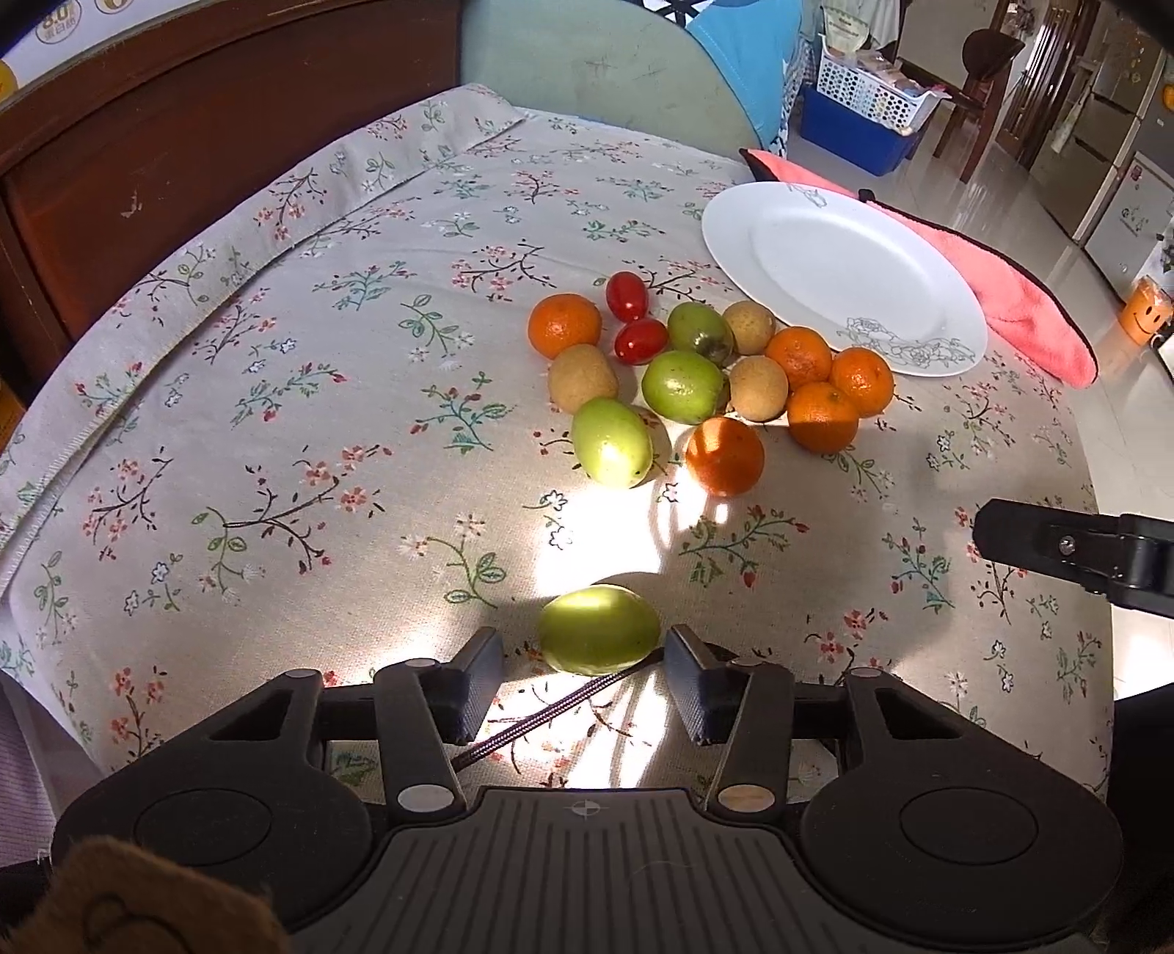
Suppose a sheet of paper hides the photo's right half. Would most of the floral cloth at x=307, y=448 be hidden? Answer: no
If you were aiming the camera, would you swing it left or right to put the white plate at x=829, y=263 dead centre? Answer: right
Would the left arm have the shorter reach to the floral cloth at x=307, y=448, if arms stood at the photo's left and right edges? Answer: yes
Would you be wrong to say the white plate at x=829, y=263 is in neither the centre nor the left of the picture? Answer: no
